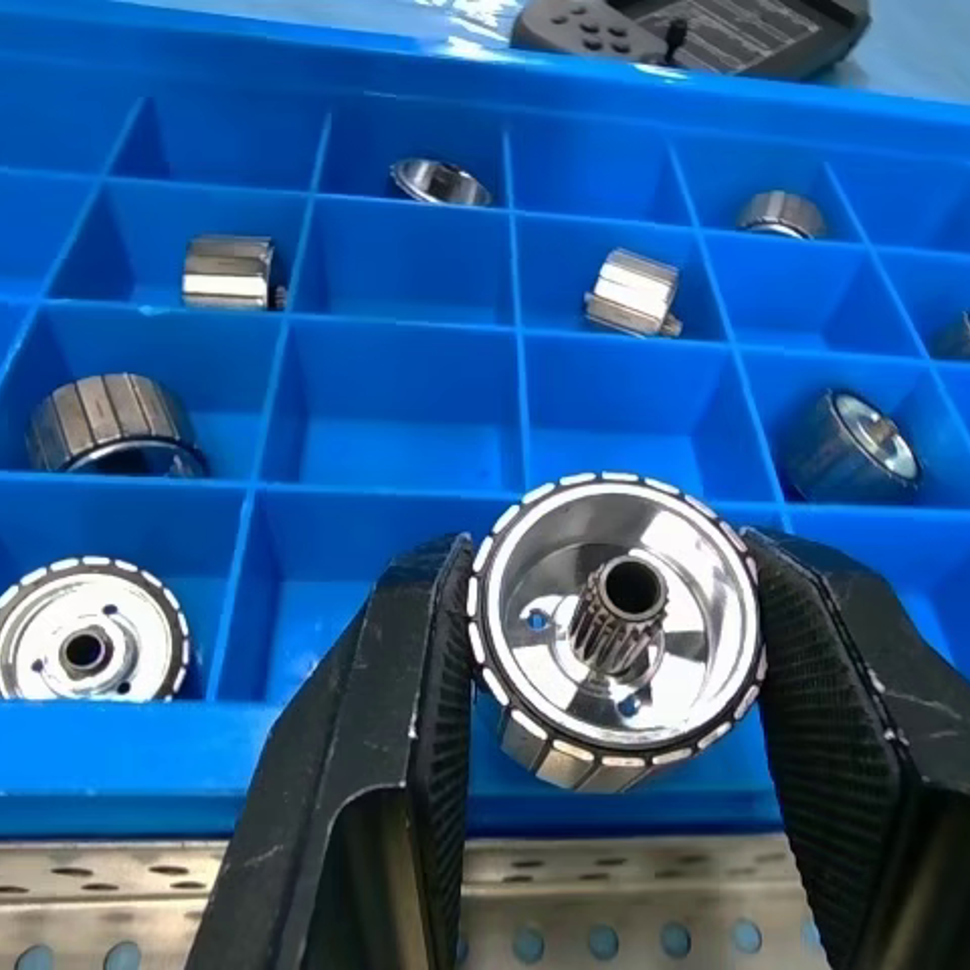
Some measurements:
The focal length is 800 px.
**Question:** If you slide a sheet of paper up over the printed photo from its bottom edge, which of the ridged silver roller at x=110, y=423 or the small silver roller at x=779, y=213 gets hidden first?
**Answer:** The ridged silver roller.

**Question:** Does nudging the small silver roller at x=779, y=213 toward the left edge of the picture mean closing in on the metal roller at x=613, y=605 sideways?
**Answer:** Yes.

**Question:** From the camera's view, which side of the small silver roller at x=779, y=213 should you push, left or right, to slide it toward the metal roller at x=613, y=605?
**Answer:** Right.

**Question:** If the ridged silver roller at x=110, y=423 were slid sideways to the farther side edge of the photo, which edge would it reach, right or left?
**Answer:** Right.

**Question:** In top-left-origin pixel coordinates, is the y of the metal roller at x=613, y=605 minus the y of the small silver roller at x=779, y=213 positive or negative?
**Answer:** Positive.

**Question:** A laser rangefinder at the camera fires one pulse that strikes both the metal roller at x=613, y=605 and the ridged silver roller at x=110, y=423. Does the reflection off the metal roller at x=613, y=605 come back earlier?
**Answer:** Yes.

